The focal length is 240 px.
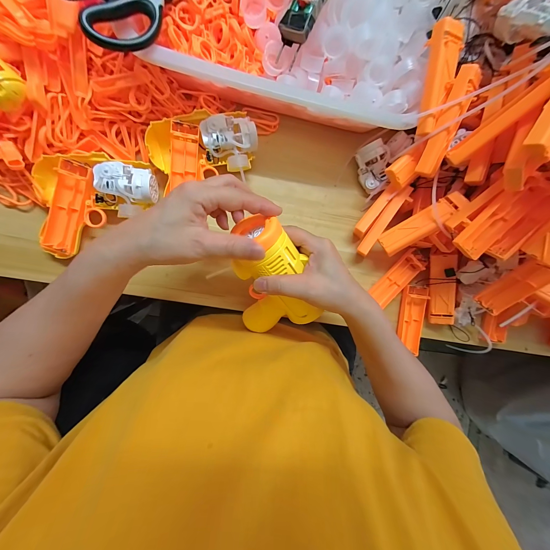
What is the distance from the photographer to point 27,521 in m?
0.137

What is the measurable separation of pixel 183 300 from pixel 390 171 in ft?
1.062

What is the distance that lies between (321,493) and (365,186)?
359 mm

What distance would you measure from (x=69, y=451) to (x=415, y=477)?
0.266 meters

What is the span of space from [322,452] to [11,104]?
439mm

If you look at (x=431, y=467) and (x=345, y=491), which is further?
(x=431, y=467)

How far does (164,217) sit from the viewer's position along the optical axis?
0.197 m

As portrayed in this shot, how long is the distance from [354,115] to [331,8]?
0.109 metres

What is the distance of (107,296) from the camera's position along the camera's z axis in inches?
9.17

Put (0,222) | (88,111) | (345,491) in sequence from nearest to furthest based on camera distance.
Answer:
(345,491) → (88,111) → (0,222)

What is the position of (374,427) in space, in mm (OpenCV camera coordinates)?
(93, 143, 228)

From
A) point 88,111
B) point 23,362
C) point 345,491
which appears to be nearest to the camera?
point 345,491

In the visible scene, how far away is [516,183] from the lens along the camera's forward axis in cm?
24.3

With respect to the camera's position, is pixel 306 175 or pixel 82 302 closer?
pixel 82 302

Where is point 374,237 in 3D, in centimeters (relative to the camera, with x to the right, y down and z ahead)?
(13.9, -5.2, 34.3)

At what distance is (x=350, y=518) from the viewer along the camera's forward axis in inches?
6.18

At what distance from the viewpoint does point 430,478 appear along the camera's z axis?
0.205 meters

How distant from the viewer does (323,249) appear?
0.257 metres

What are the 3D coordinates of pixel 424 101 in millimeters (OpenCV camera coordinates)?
(173, -201, 283)

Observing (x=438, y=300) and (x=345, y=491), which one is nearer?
(x=345, y=491)

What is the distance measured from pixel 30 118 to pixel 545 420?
1476mm

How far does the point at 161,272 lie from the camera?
1.104 ft

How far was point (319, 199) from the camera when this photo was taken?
36.4 centimetres
